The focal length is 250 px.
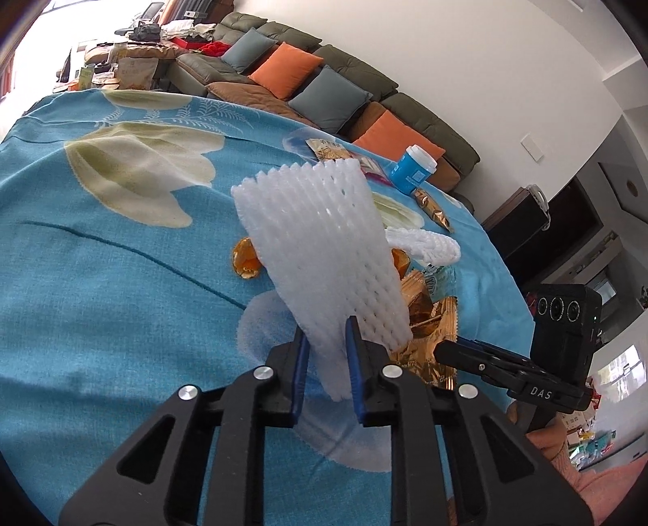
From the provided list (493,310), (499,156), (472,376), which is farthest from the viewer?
(499,156)

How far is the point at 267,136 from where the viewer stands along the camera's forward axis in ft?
0.869

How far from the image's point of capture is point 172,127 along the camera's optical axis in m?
0.187

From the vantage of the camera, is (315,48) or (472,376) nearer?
(472,376)

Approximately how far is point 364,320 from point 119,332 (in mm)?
123

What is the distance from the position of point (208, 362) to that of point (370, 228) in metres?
0.105

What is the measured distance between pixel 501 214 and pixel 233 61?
2.247 meters

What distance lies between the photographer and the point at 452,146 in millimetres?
1225

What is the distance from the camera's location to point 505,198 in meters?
1.322

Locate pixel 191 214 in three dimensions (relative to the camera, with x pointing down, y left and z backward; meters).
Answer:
(-0.033, 0.089, -0.150)

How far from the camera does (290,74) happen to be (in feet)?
4.272

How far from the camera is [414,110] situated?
1.266 meters

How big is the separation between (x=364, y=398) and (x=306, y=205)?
0.083m

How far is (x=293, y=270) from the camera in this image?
0.337 feet

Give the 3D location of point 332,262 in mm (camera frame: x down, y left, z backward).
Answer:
(0, -4, -111)

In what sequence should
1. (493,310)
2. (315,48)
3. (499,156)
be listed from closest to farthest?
(493,310)
(499,156)
(315,48)

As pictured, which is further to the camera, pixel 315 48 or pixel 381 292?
pixel 315 48

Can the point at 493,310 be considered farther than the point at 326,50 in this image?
No

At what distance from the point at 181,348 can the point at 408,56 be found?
1.970 meters

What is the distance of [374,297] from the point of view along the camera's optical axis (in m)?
0.124

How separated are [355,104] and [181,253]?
57.23 inches

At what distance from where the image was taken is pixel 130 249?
4.46 inches

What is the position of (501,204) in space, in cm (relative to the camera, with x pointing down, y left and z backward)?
(-39.5, -120.0, -135.1)
